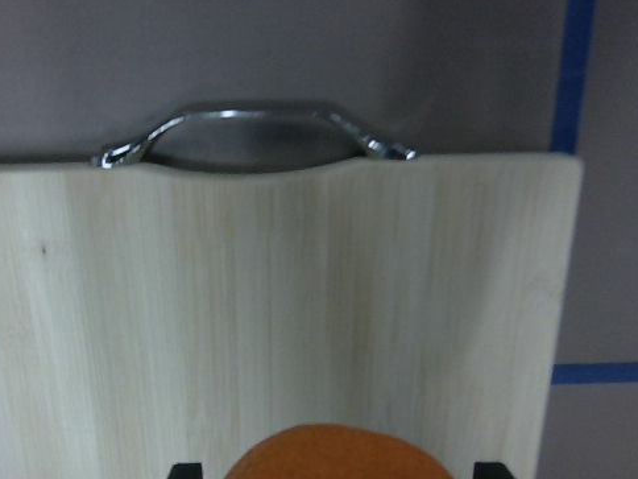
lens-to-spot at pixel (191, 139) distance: 26.1 centimeters
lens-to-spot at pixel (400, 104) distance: 26.5 centimeters
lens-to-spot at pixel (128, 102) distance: 25.6 centimeters
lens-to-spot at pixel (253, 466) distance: 14.6 centimeters
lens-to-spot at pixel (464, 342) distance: 28.4 centimeters
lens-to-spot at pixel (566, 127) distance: 27.2 centimeters
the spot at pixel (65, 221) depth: 25.5 centimeters
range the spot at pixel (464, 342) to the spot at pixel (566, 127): 10.4 centimeters
